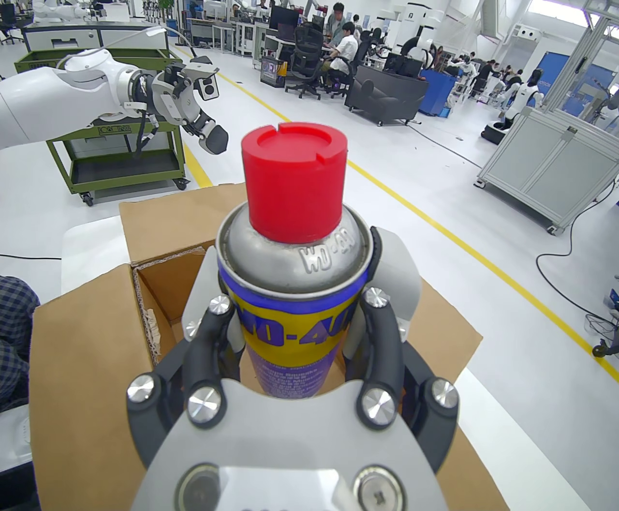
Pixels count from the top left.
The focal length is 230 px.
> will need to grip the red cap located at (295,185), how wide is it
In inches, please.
1.2 inches
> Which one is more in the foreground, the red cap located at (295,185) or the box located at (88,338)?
the red cap
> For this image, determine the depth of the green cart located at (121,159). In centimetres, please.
143.1 centimetres
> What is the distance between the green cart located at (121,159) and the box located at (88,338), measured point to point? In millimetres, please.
1653 millimetres
